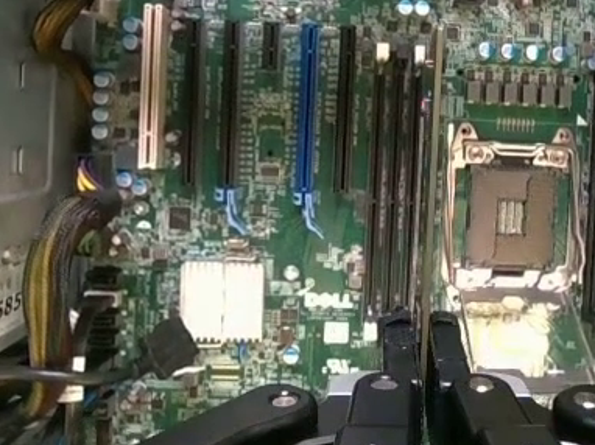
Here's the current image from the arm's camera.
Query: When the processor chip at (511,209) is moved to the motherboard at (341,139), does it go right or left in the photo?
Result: left
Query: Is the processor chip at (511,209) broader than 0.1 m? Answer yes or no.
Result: No
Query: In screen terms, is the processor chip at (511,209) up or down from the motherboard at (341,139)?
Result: down
